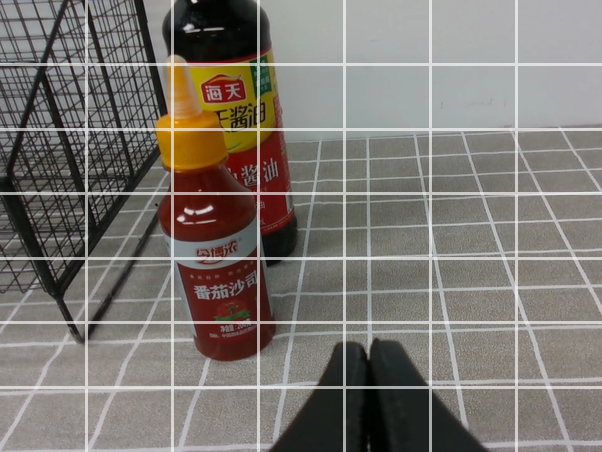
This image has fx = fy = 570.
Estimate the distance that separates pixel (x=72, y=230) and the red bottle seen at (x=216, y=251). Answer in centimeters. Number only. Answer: 23.8
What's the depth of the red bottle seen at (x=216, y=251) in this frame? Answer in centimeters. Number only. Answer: 30.0
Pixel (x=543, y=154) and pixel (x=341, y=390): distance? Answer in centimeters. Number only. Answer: 50.3
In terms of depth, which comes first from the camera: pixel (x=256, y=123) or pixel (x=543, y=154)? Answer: pixel (x=256, y=123)
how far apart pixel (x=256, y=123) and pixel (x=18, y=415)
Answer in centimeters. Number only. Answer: 21.7
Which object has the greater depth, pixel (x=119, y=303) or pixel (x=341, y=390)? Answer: pixel (x=119, y=303)
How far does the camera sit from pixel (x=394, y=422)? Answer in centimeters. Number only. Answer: 8.2
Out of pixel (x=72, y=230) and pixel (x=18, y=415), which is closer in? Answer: pixel (x=18, y=415)
